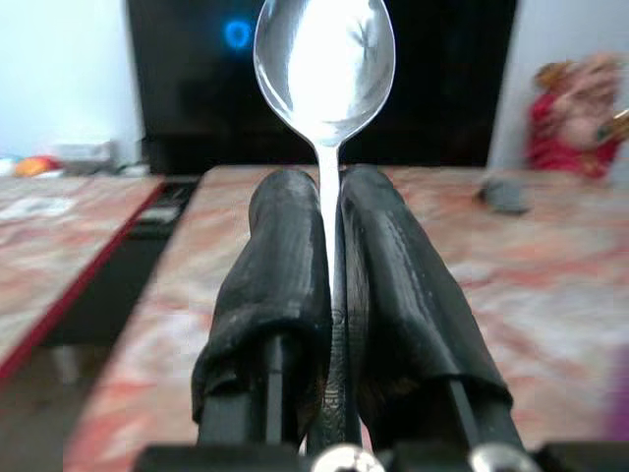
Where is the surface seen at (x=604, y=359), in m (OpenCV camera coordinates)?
(0.246, 0.106, 0.333)

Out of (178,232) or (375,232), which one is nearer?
(375,232)

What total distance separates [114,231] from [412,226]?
58.0 cm

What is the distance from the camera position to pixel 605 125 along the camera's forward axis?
1175 millimetres

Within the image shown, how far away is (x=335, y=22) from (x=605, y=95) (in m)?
1.414

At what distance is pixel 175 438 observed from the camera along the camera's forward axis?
25.0cm

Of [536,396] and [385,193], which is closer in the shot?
[385,193]

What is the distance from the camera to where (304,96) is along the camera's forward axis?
11.4 centimetres

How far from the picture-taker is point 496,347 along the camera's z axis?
1.115ft

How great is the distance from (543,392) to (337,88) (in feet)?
0.960

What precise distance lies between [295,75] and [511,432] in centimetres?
10.0

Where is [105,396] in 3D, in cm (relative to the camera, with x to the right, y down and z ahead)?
(-14.7, 11.5, 27.9)

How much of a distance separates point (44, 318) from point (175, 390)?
0.185 metres

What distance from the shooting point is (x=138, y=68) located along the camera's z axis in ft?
3.389

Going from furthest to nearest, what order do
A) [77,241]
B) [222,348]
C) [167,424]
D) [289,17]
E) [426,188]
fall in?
[426,188] > [77,241] > [167,424] > [289,17] > [222,348]

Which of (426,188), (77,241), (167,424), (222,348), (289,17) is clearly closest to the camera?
(222,348)

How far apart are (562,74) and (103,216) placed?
1.291 meters

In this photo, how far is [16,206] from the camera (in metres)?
0.649

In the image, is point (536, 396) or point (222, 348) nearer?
point (222, 348)

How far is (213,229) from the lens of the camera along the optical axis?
1.815ft

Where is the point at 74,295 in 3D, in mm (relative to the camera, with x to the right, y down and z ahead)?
(-261, 68, 431)

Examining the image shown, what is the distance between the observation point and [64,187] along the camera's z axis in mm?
771

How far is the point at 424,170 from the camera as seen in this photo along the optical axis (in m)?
0.906
